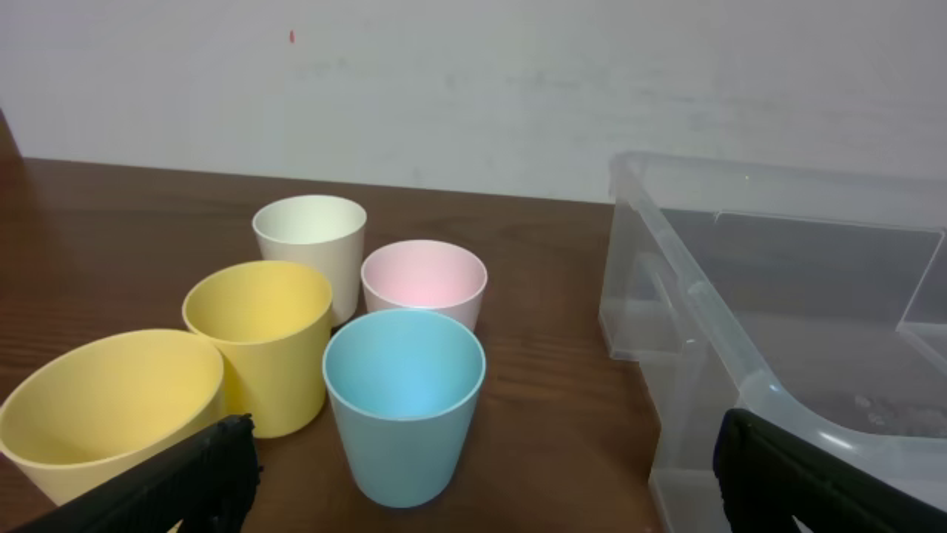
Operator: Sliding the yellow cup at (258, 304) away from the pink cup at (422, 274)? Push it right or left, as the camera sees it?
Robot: Left.
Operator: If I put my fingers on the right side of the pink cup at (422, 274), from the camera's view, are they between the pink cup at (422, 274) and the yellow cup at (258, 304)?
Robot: No.
